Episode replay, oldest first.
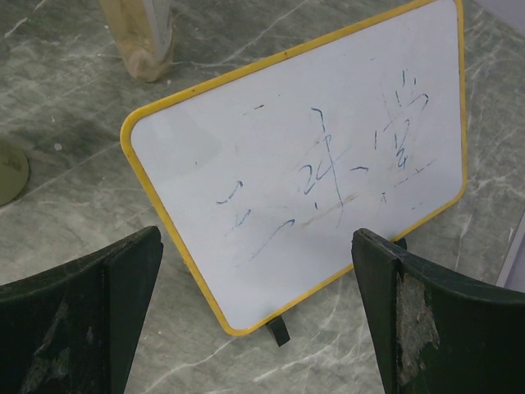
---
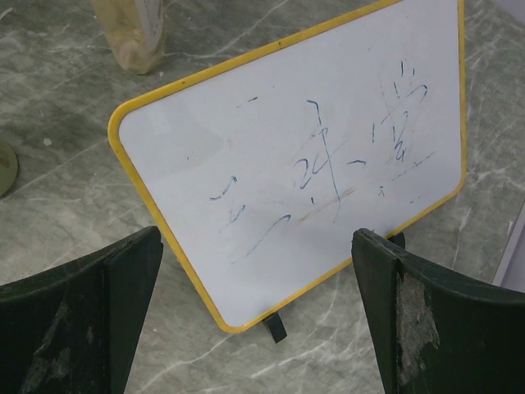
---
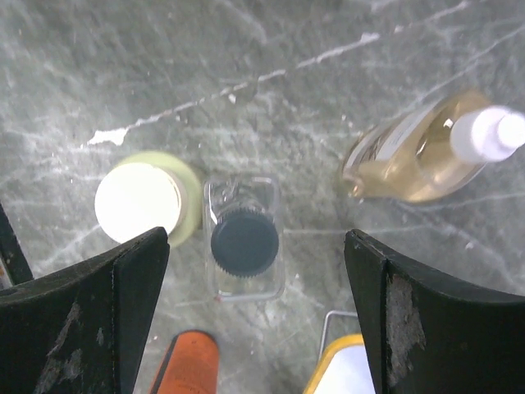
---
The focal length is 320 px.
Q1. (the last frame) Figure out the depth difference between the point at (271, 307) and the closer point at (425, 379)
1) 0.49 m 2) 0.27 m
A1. 2)

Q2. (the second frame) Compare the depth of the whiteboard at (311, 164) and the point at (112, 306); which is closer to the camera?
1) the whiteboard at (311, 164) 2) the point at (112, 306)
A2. 2)

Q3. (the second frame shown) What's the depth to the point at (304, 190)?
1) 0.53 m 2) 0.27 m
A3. 2)

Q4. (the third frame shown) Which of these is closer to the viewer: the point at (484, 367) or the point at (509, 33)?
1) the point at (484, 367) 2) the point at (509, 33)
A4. 1)

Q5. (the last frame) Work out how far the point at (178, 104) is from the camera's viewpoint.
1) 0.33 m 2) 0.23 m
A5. 1)

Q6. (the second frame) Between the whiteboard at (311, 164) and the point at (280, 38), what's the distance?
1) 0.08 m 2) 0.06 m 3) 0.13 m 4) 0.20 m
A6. 4)

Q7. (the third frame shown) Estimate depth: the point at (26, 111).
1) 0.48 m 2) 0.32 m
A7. 2)

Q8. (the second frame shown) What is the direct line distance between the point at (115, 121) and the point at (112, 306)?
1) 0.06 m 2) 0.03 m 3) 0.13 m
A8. 3)

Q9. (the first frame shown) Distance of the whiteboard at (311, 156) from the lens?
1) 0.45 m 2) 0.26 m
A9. 2)

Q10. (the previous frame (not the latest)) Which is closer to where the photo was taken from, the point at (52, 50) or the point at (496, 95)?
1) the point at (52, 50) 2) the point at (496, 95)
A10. 1)

